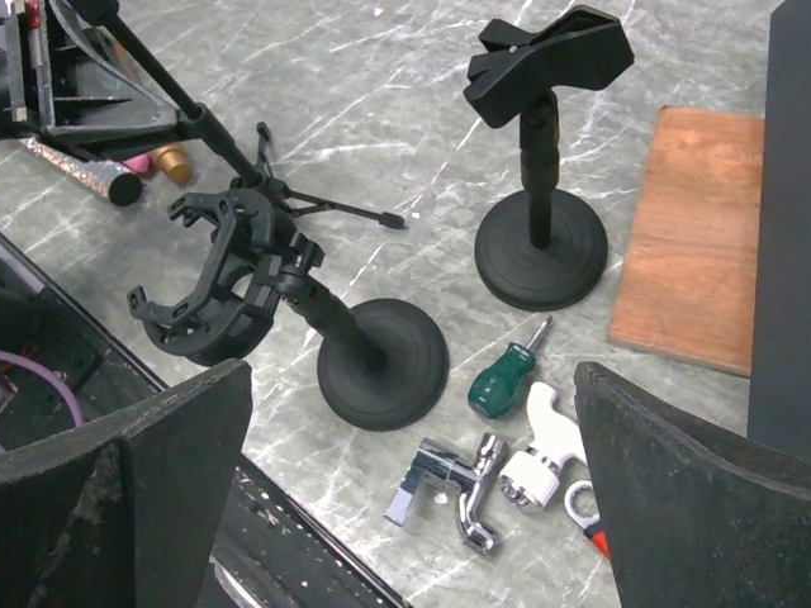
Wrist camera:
<question>In a top-bottom mirrored copy of this photo, which side shows the wooden board at (687,290), left or right?</question>
<answer>right</answer>
<question>Which half of the frame is the better place to drop a tool that must not touch the wooden board at (687,290), left or right?</question>
<answer>left</answer>
